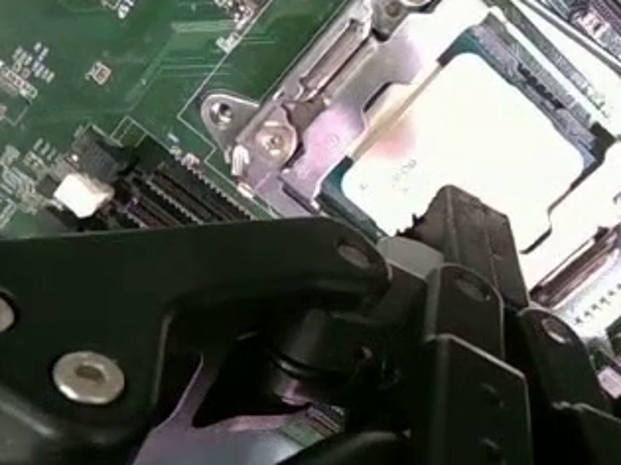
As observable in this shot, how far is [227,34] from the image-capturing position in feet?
0.574

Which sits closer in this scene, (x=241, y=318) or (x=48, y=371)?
(x=48, y=371)

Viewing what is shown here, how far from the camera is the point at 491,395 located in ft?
0.304

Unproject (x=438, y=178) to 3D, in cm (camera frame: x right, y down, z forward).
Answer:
(2.9, -1.2, 17.4)

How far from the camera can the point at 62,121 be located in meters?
0.189

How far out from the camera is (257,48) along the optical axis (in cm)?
17.6

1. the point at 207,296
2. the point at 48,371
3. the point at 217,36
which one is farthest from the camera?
the point at 217,36

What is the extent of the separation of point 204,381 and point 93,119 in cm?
10.1

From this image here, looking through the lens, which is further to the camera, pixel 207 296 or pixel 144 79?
pixel 144 79

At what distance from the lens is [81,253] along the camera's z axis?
0.301ft

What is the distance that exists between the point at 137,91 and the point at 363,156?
2.09 inches

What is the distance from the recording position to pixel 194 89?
7.14 inches

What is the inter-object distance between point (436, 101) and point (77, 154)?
0.078m

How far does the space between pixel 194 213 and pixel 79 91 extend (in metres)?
0.037

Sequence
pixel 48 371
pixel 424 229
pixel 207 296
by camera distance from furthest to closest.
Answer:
pixel 424 229
pixel 207 296
pixel 48 371

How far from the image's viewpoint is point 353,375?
0.114 m

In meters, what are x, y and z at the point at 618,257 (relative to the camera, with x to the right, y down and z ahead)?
(0.075, 0.006, 0.185)

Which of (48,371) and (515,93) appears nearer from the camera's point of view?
(48,371)

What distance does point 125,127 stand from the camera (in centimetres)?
18.7

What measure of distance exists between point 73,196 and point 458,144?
0.084m

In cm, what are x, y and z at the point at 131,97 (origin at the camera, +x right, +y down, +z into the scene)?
(-4.0, -3.0, 18.4)

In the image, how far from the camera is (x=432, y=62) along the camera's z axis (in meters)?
0.165
